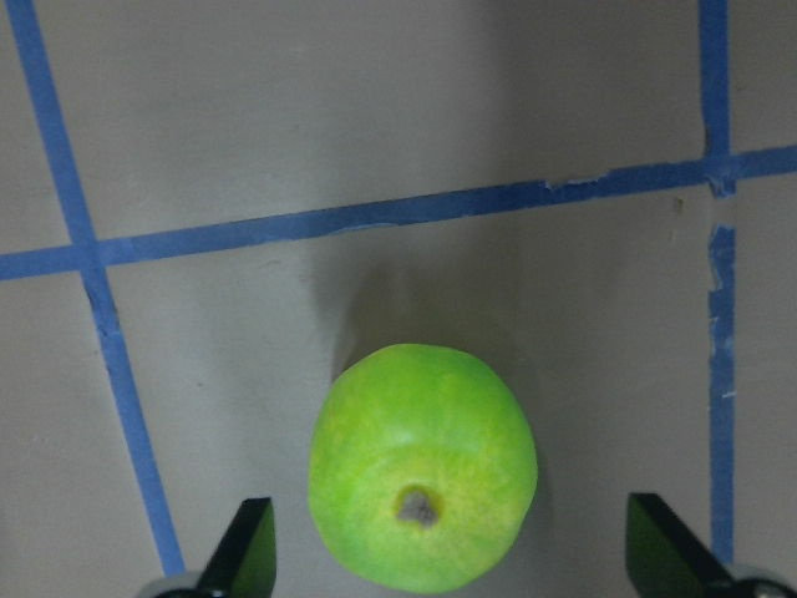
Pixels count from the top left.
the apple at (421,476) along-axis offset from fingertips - 1.0 centimeters
